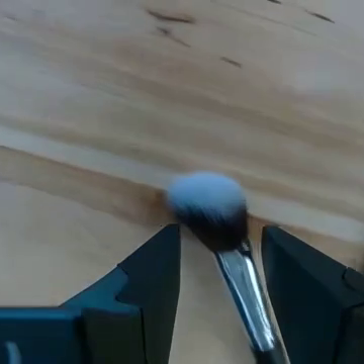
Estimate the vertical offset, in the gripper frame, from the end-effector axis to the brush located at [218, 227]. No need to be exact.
It's 9 millimetres up.

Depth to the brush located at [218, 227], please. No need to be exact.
Approximately 100 millimetres.

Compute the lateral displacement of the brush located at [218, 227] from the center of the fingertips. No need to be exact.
3 millimetres to the left or so.

